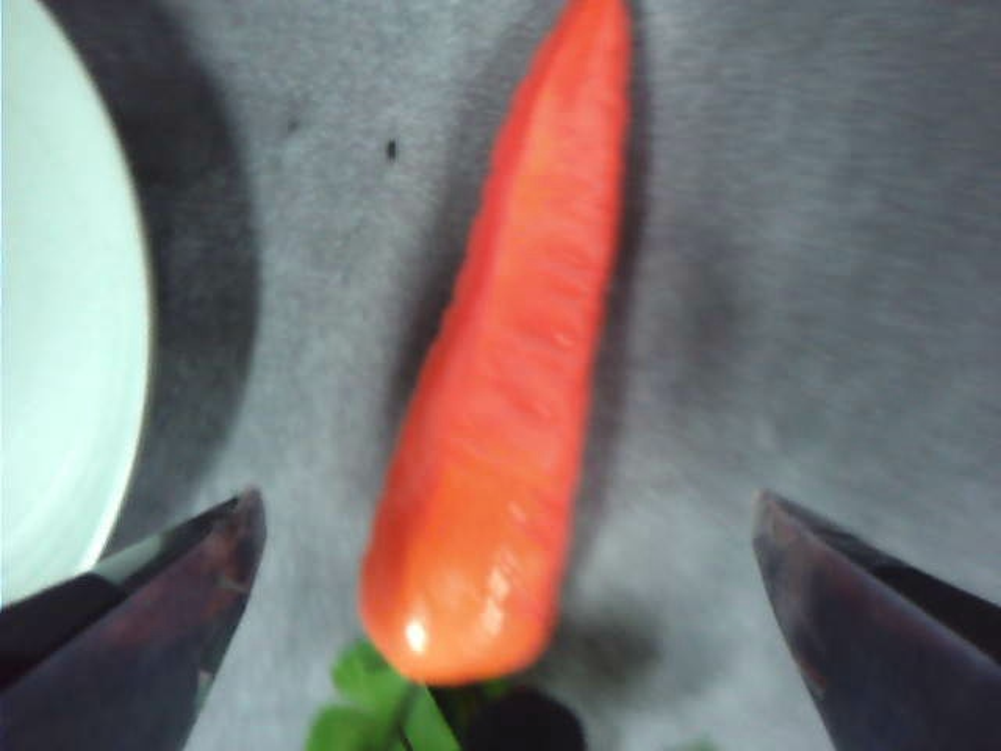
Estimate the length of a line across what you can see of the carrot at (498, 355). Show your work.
Physical span ≈ 12.9 cm
Edge pixels: (444, 683), (553, 31)
Span in the image = √((553 − 444)² + (683 − 31)²) = 661 px
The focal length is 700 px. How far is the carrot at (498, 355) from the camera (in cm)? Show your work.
Distance = focal length × physical span ÷ span in the image = 700 × 12.9 ÷ 661 = 13.7 cm
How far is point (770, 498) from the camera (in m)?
0.13
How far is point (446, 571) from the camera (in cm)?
12.9
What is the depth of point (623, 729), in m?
0.16
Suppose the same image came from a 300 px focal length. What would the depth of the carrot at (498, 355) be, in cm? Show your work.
Distance = focal length × physical span ÷ span in the image = 300 × 12.9 ÷ 661 = 5.9 cm
